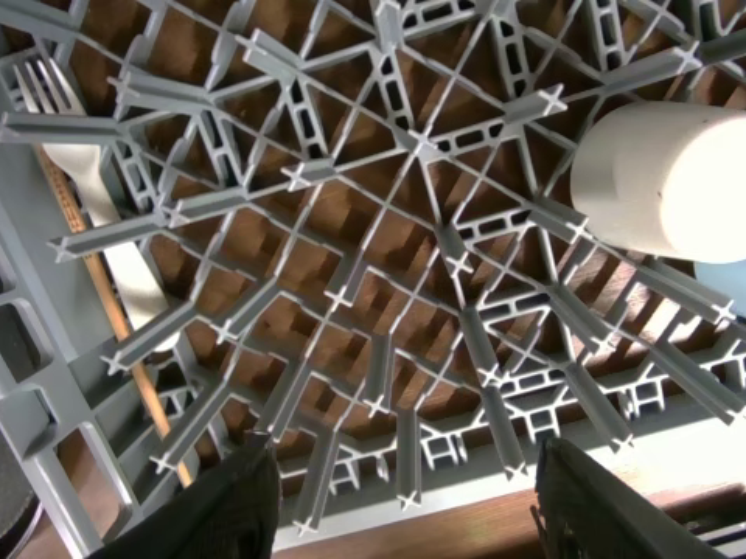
Aligning the fingers with the white cup at <687, 177>, as seen in the wrist camera, takes a vertical move of 2.7 centimeters up.
To be in line with the white cup at <687, 177>, the fingertips should slide 10.5 centimeters right.
In this image, the depth of the white cup at <687, 177> is roughly 19.0 centimeters.
